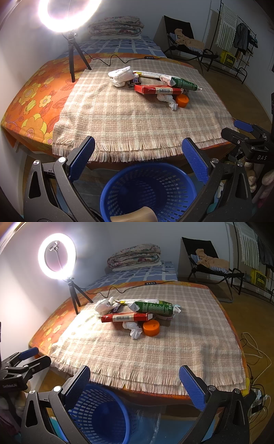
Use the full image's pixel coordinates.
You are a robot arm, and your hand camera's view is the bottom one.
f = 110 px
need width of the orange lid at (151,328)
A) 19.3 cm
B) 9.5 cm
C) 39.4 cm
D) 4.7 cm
D)

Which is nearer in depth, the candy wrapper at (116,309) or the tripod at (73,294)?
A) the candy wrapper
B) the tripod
A)

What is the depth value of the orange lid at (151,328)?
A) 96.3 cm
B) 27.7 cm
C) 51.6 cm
B)

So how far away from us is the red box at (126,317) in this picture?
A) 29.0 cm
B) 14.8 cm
A)

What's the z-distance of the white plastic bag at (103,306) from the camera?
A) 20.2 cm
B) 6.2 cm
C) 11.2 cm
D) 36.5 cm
D)

